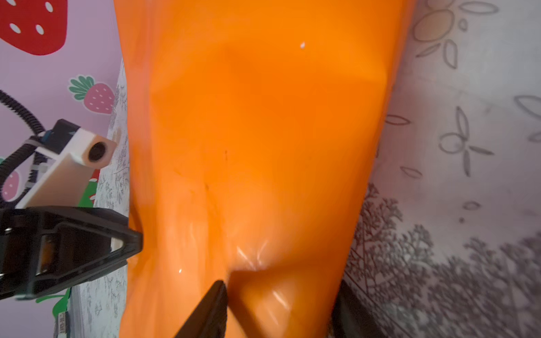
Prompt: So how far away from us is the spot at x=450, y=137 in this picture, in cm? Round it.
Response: 7 centimetres

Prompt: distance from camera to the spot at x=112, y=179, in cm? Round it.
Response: 43 centimetres

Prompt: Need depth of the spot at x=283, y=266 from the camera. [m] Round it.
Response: 0.09 metres

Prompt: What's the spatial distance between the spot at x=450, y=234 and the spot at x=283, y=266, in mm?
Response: 58 millimetres

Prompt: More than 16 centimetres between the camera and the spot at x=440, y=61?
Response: no

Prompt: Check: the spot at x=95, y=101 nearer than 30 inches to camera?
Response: yes

